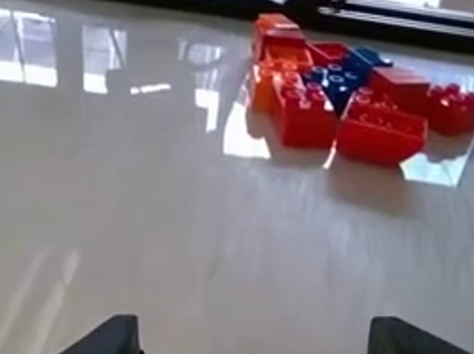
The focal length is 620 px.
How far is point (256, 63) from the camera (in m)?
0.45
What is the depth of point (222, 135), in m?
0.37
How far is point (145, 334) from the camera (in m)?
0.23
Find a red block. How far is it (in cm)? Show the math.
Location: (455, 106)
Edge pixels: (455, 84), (455, 135)
Size in the image = 135 - 84 = 51 px
Real size ≈ 3.5 cm
Distance from the camera = focal length * real size / size in the image = 620 * 3.5 / 51 = 42.5 cm
